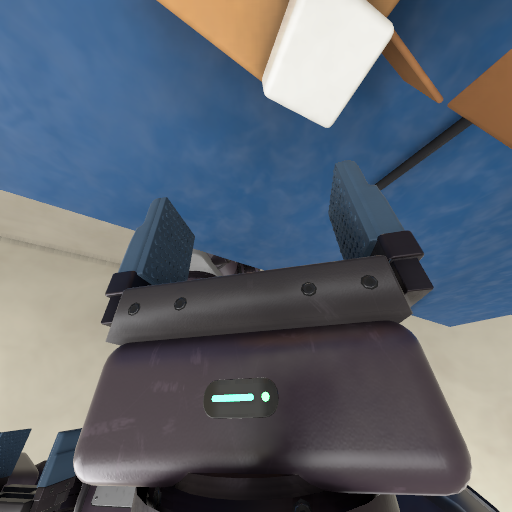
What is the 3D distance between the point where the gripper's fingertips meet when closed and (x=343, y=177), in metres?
0.054

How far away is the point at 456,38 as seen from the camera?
166 millimetres

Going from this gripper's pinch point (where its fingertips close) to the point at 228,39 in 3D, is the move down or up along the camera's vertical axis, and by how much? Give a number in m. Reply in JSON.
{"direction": "up", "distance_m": 0.091}

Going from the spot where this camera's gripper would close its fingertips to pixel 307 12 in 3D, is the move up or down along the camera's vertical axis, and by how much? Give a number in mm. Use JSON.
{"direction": "up", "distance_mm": 78}

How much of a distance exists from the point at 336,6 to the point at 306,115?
4.3 centimetres

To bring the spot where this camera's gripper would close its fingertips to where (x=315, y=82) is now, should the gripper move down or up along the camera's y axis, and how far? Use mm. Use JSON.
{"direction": "up", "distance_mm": 64}

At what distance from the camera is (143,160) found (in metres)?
0.244

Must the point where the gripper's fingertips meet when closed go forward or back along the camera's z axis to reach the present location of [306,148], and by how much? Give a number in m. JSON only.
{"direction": "forward", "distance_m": 0.110}

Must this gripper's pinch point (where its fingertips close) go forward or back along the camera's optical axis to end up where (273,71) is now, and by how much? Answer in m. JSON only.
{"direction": "back", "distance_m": 0.019}

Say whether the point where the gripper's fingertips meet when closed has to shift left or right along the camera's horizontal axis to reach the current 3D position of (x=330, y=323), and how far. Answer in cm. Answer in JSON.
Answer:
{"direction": "right", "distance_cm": 2.3}

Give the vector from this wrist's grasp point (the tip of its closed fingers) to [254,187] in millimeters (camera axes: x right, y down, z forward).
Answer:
(0, -63, 153)

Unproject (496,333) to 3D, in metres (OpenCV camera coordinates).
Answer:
(1.751, 0.564, 1.472)

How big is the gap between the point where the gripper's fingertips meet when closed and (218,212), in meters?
0.201

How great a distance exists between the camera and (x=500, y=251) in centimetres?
43.7

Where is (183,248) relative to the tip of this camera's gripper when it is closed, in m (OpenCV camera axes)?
(-0.044, 0.027, 0.001)

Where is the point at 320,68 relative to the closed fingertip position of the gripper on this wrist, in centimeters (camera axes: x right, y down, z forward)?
(3.6, -6.8, -2.0)

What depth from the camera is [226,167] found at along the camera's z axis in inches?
10.02

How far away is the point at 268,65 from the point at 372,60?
0.055 metres

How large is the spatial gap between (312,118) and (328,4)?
4.5cm

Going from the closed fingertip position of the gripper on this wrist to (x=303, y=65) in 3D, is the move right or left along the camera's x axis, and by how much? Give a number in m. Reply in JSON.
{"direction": "right", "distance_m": 0.027}
